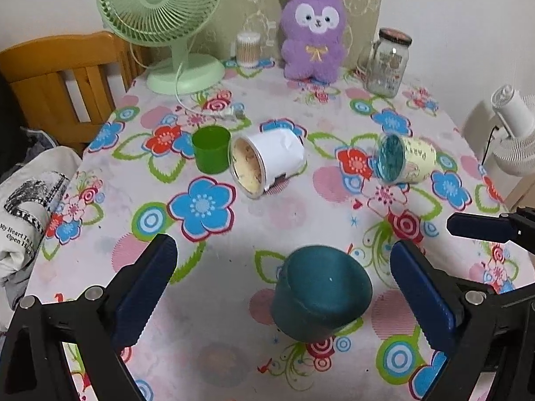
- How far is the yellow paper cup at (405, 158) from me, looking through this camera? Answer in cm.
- About 31.8 cm.
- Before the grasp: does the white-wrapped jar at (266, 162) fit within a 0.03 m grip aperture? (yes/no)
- no
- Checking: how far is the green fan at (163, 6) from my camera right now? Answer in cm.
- It's roughly 32.9 cm from the lens.
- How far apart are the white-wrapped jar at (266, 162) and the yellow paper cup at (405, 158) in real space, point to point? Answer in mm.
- 175 mm
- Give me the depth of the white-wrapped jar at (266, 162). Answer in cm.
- 29.0 cm or so.
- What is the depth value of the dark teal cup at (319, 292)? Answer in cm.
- The depth is 14.9 cm.
